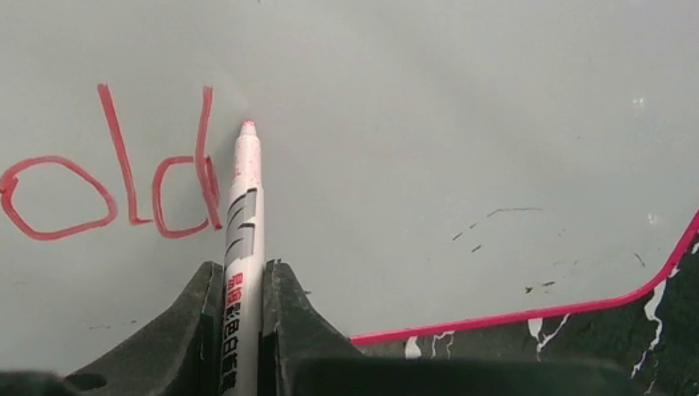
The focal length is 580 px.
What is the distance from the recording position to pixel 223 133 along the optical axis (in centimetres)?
18.3

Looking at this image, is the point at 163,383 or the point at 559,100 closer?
the point at 163,383

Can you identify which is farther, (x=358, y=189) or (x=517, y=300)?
(x=517, y=300)

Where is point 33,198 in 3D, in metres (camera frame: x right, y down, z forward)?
(-0.104, 0.000, 0.178)

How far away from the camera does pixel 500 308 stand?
0.290 metres

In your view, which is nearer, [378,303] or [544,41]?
[544,41]

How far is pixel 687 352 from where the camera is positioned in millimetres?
350

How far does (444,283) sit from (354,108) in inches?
4.28

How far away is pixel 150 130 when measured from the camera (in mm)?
175

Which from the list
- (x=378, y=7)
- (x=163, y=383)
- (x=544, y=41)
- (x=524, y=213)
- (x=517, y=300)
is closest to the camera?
(x=163, y=383)

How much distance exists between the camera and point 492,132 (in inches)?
8.41

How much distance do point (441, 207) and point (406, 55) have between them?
7.1 centimetres

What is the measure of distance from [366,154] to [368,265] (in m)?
0.057

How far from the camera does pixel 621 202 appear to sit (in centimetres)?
26.0

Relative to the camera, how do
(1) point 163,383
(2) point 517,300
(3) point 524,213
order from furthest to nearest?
(2) point 517,300 → (3) point 524,213 → (1) point 163,383

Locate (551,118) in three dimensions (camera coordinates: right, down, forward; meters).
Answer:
(0.071, -0.028, 0.217)

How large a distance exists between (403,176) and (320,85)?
0.053 meters

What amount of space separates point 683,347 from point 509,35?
253mm

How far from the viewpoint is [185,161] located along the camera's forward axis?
0.186 m

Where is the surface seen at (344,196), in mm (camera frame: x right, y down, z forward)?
(-3, -1, 215)

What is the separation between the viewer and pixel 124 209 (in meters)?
0.191

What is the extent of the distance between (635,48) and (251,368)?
0.171 metres

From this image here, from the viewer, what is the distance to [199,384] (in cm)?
8.6
